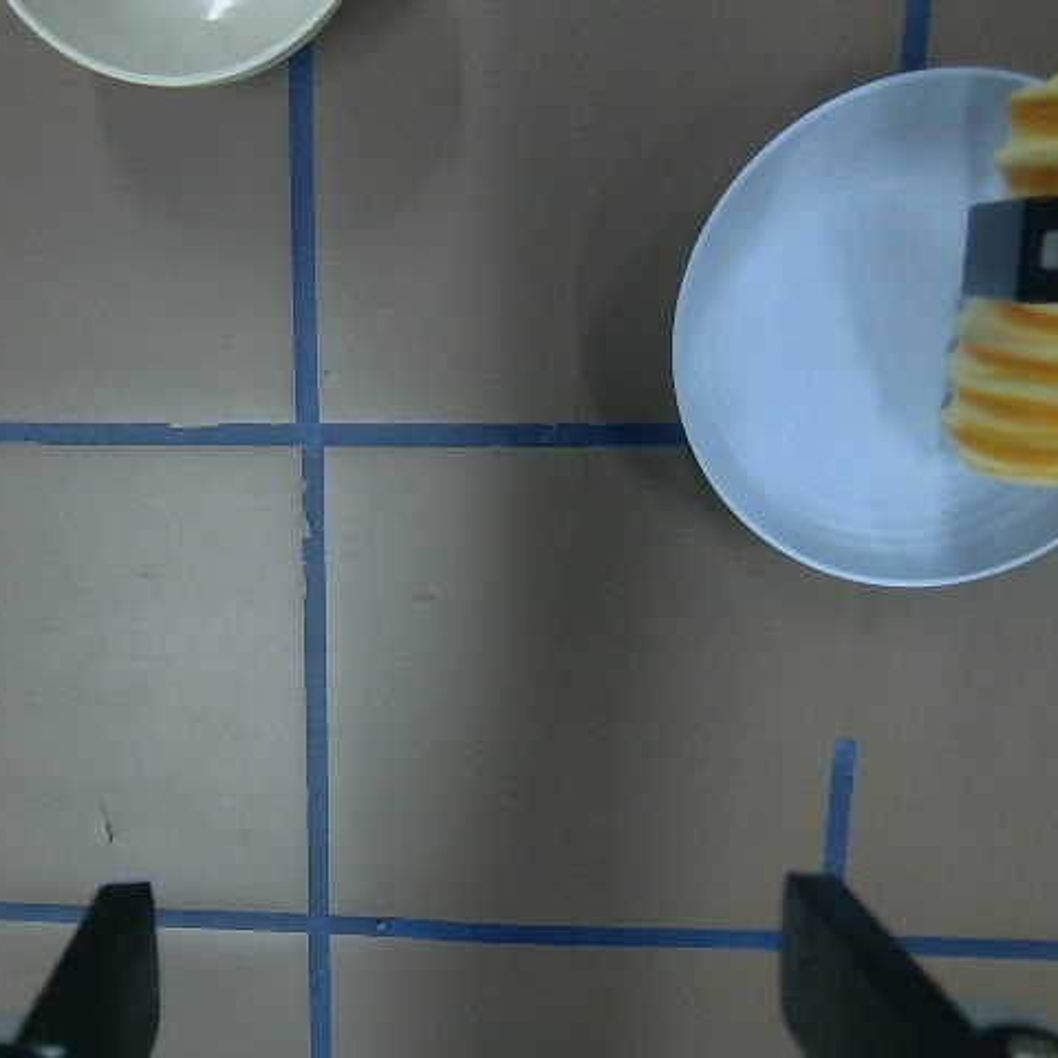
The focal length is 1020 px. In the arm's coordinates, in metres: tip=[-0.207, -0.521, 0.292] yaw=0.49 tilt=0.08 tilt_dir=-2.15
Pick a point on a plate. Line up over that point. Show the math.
Plate: at (821, 287)
Where the gripper would land: (464, 557)
Error right in the picture ≈ 0.148 m
Error up in the picture ≈ 0.112 m
Picture right, in the arm's axes = (cos(yaw), sin(yaw)) = (cos(0.49), sin(0.49)) = (0.882, 0.471)
Picture up, in the arm's axes = (-sin(yaw), cos(yaw)) = (-0.471, 0.882)
Move = error right × picture right + error up × picture up = 0.148 × (0.882, 0.471) + 0.112 × (-0.471, 0.882) = (0.078, 0.168) m
Target = tip + move = (-0.207, -0.521) + (0.078, 0.168) = (-0.129, -0.353) m
Distance to move = √(0.078² + 0.168²) = 0.185 m
Lined up before the move (within 0.02 m)? 0.185 ≥ 0.02, so no
